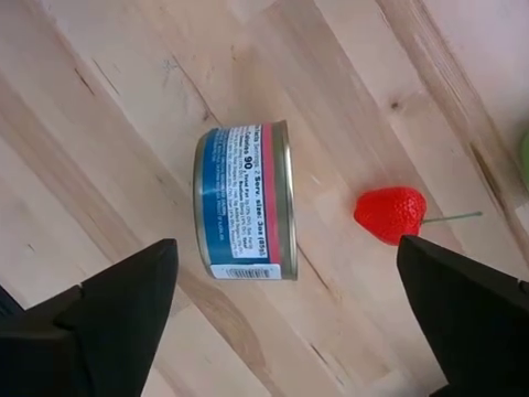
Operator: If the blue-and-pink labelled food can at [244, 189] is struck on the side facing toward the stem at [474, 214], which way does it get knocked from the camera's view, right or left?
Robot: left
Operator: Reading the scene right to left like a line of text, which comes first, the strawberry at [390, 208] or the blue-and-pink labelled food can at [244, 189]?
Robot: the strawberry
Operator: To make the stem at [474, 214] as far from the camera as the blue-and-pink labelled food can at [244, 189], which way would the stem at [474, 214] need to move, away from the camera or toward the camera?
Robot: toward the camera
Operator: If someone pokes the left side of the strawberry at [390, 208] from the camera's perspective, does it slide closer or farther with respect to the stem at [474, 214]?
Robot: closer
